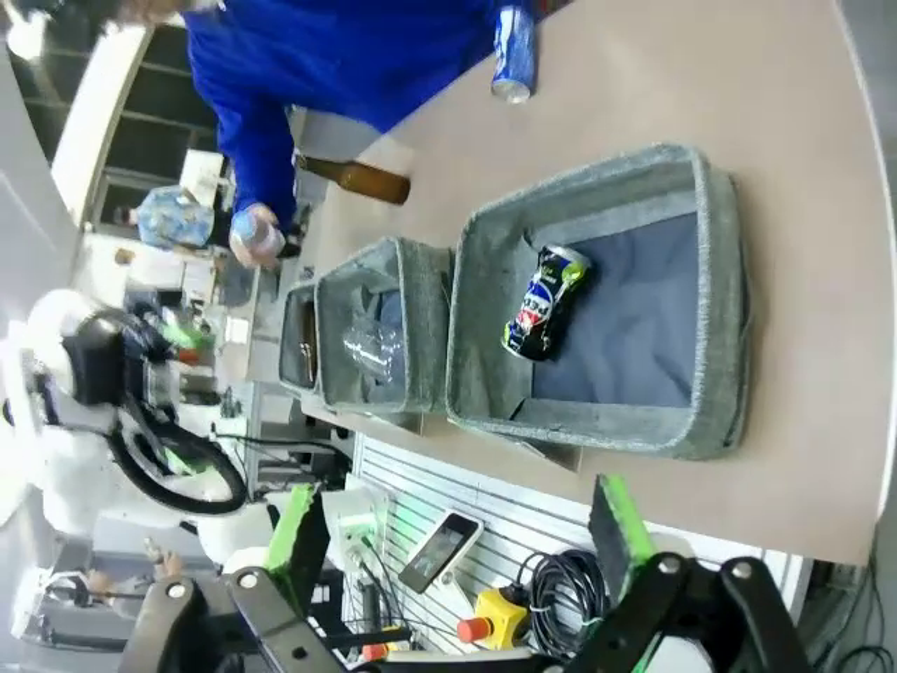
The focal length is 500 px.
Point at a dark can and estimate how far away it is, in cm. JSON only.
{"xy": [545, 300], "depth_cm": 46.9}
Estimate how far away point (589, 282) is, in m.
0.475
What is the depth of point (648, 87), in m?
0.432
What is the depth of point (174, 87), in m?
5.120
